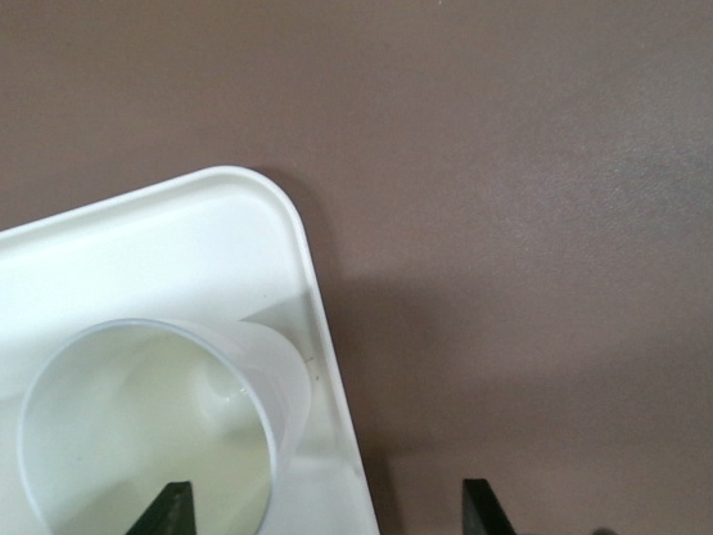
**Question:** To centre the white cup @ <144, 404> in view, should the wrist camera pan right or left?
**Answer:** Left

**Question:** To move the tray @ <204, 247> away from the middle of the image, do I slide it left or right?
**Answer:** Left

